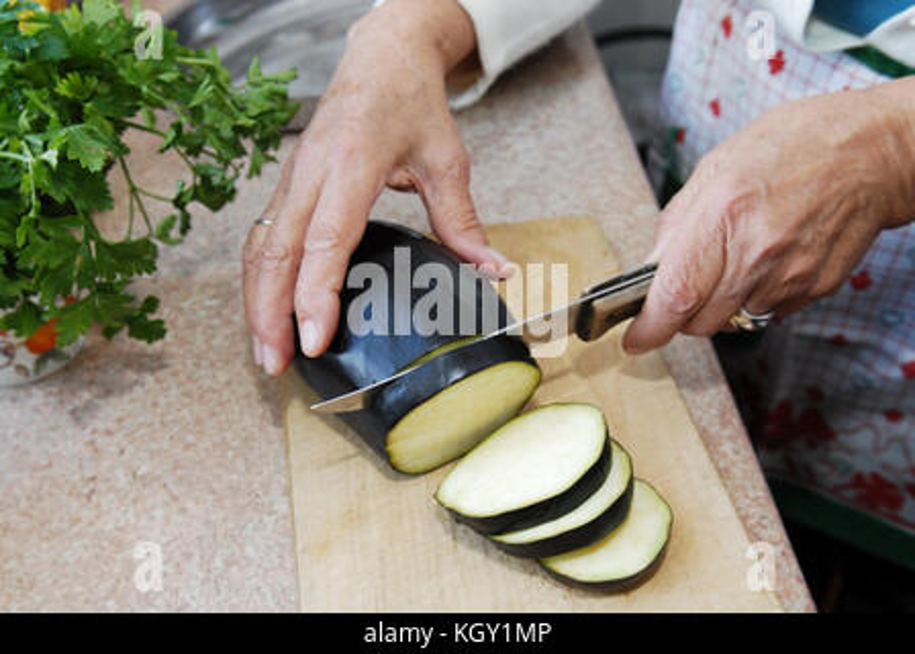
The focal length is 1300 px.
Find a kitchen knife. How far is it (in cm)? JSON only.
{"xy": [540, 330], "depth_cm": 57.1}
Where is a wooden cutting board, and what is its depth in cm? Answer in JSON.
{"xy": [456, 563], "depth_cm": 53.6}
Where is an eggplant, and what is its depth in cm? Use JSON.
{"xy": [411, 342], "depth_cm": 55.1}
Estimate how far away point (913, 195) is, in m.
0.58
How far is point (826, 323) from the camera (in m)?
0.69
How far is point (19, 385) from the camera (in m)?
0.61
